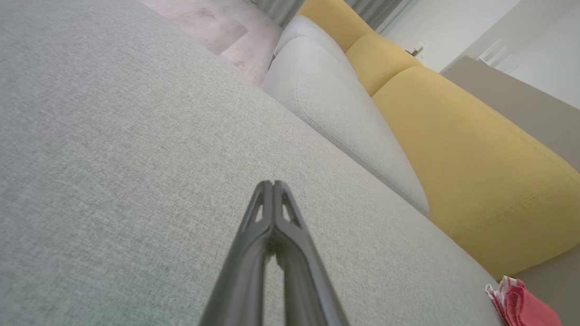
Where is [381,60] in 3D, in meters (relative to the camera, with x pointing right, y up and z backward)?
(0.632, 0.711, -1.835)

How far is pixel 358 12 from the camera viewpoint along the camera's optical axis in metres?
3.255

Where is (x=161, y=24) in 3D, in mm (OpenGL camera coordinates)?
(-173, 187, -335)

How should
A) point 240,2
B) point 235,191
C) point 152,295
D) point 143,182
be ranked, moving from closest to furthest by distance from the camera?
1. point 152,295
2. point 143,182
3. point 235,191
4. point 240,2

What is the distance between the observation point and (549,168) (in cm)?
67.7

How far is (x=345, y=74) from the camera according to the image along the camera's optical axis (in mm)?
1231

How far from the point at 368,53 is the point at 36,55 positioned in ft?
7.365

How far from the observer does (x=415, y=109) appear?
4.048 feet

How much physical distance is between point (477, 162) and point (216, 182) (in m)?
0.896

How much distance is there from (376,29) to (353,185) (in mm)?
3609

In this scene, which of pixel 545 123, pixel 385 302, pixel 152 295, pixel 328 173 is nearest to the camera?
pixel 152 295

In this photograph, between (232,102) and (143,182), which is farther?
(232,102)

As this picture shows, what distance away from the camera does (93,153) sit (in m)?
0.143

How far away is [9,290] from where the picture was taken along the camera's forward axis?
0.088 meters

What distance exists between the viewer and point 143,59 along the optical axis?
9.49 inches

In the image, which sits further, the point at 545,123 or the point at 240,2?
the point at 240,2

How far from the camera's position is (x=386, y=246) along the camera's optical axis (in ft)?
0.981

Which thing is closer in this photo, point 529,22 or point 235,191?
point 235,191

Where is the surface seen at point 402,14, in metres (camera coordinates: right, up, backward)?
(1.245, 1.658, -2.945)

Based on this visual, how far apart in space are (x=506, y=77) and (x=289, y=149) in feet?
5.084

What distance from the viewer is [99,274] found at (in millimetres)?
111

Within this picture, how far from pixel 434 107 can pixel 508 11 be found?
1.033 metres

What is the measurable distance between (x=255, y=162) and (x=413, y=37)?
2687 mm
